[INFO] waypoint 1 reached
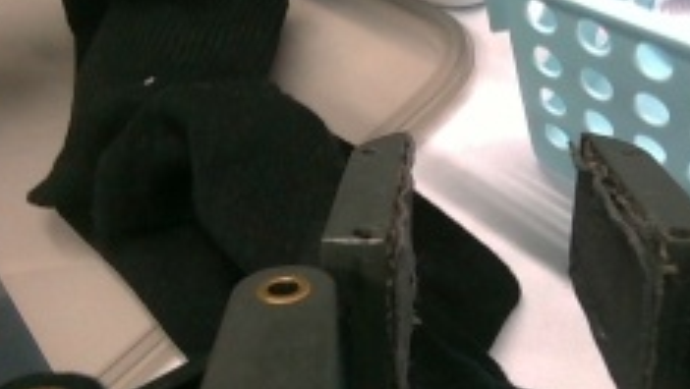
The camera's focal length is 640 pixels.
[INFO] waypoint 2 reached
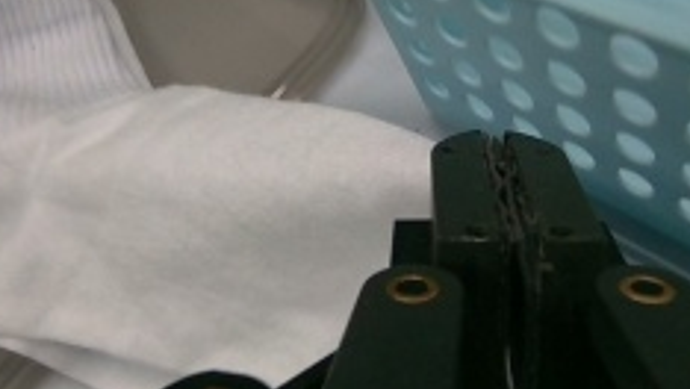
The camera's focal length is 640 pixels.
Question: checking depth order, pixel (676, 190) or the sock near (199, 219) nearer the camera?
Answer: pixel (676, 190)

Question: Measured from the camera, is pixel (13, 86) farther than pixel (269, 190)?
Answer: Yes.

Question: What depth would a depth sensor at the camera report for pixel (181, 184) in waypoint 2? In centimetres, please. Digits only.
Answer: 16.6

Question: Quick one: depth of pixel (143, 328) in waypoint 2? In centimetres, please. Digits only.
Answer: 18.1

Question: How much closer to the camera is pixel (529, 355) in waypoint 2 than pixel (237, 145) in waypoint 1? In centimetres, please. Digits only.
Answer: 13.8

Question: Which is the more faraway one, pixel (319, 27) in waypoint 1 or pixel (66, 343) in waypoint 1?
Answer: pixel (319, 27) in waypoint 1

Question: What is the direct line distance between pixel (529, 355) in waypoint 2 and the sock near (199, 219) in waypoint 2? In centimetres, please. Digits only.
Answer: 10.7

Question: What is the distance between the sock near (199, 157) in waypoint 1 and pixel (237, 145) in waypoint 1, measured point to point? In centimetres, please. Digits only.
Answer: 1.2

